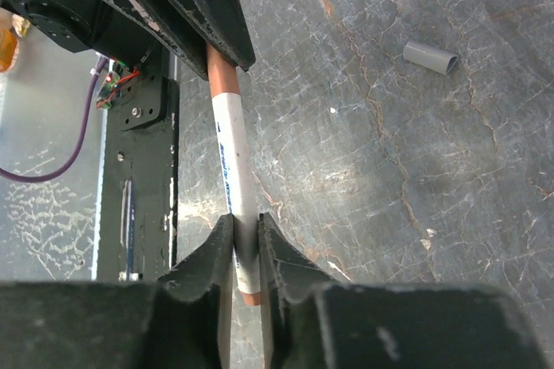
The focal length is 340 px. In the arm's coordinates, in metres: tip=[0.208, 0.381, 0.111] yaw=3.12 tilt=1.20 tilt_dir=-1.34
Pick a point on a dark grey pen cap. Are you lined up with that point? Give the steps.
Dark grey pen cap: pixel (424, 55)
Where the gripper would land if it went straight down: (329, 235)
Offset right in the image ≈ 0.073 m
Offset up in the image ≈ 0.108 m
Image right, in the arm's axes = (cos(yaw), sin(yaw)) = (cos(3.12), sin(3.12)) = (-1.000, 0.022)
Image up, in the arm's axes = (-sin(yaw), cos(yaw)) = (-0.022, -1.000)
Move = offset right * image right + offset up * image up = 0.073 * (-1.000, 0.022) + 0.108 * (-0.022, -1.000) = (-0.075, -0.106) m
Goal = tip + move = (0.208, 0.381) + (-0.075, -0.106) = (0.133, 0.275) m
Distance to move = sqrt((-0.075)^2 + (-0.106)^2) = 0.130 m
Lined up (within 0.02 m)? 0.130 >= 0.02, so no
